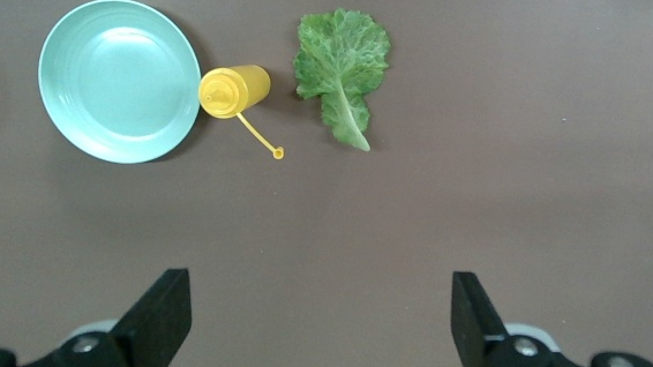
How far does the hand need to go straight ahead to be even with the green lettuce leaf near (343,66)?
0.379 m.
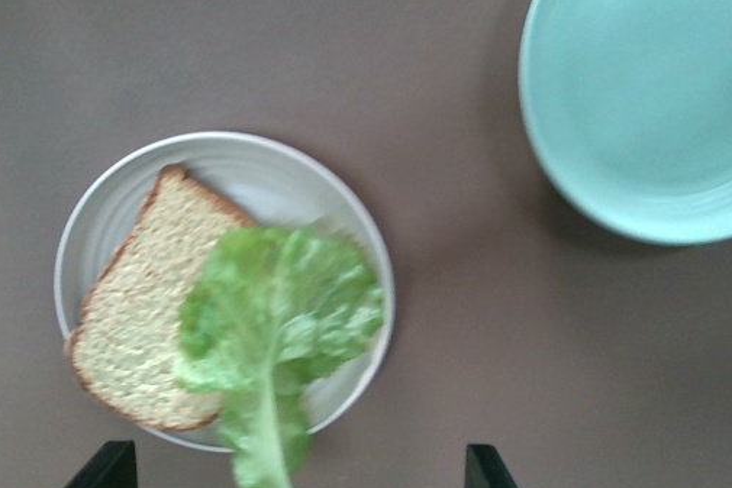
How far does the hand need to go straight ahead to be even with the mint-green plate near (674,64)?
0.161 m.
